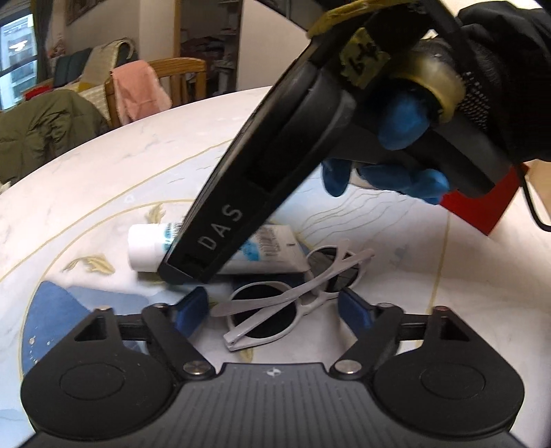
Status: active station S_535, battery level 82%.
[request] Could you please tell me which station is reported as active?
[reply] S_535
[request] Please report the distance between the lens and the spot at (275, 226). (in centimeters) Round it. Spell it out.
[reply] twenty centimetres
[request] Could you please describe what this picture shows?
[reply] A black gripper marked "DAS" is held over a pale, decorated table with a pair of grey-handled scissors and a white cylindrical object on it, with a chair and draped cloths in the background.
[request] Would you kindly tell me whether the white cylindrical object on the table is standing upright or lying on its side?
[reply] Lying on its side
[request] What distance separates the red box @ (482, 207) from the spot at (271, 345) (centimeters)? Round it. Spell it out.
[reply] thirty centimetres
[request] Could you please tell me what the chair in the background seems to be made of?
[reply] The chair appears to be made of wood.
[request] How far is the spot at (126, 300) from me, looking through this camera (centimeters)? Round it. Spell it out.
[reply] fifteen centimetres
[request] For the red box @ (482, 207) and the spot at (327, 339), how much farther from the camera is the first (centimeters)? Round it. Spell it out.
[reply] nine centimetres
